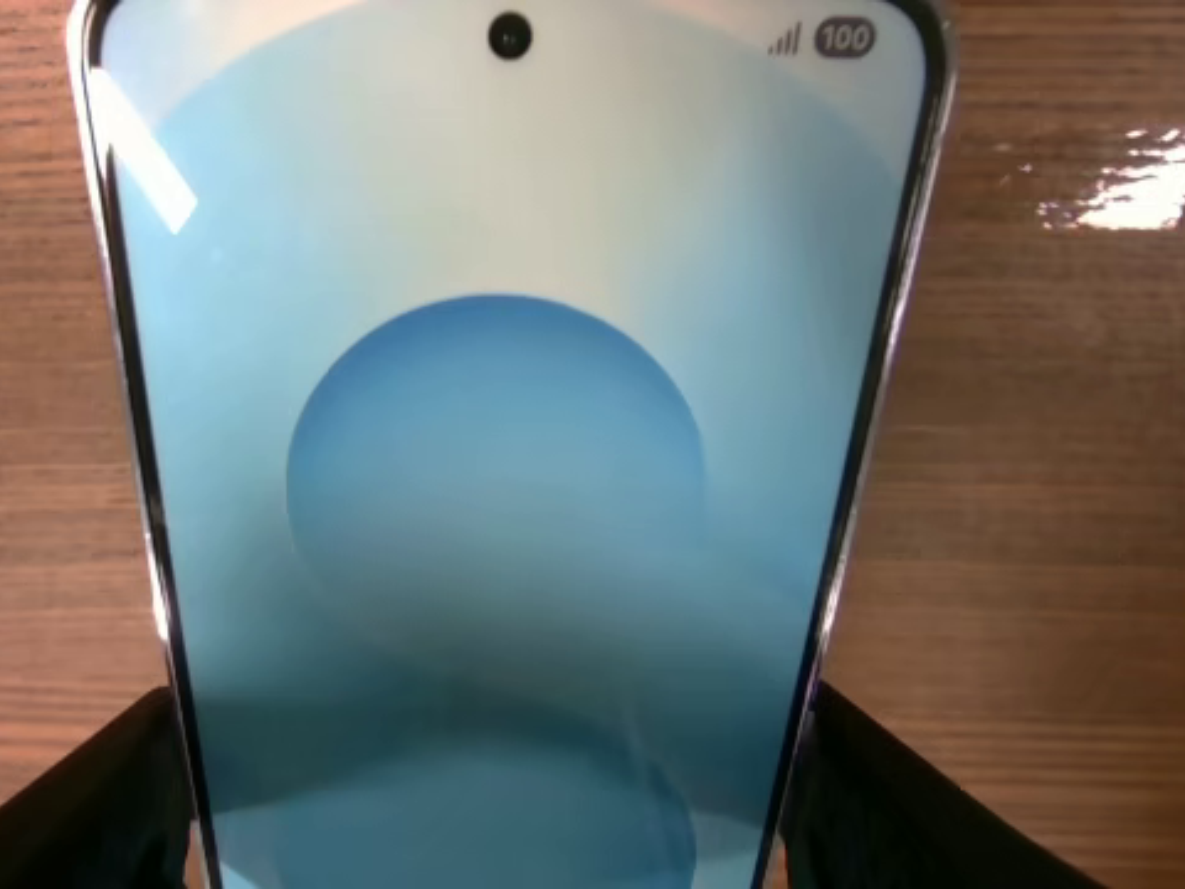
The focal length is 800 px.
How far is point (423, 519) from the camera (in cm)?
8.3
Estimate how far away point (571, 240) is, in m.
0.073
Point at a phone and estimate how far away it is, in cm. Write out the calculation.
Position in the image: (512, 233)
Edges: (134, 444), (865, 444)
Size in the image = 865 − 134 = 731 px
Real size ≈ 7.2 cm
Distance from the camera = focal length × real size / size in the image = 800 × 7.2 / 731 = 7.9 cm
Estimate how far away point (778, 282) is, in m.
0.073
